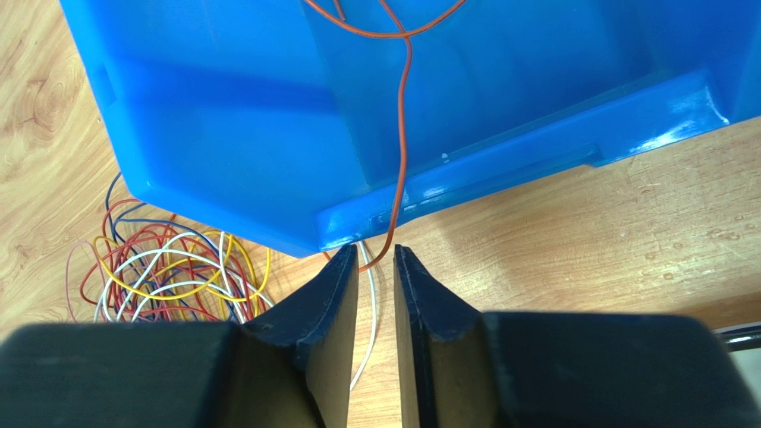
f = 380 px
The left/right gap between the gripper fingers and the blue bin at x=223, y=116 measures 50 millimetres left.
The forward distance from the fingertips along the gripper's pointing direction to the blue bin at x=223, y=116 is 24 millimetres.
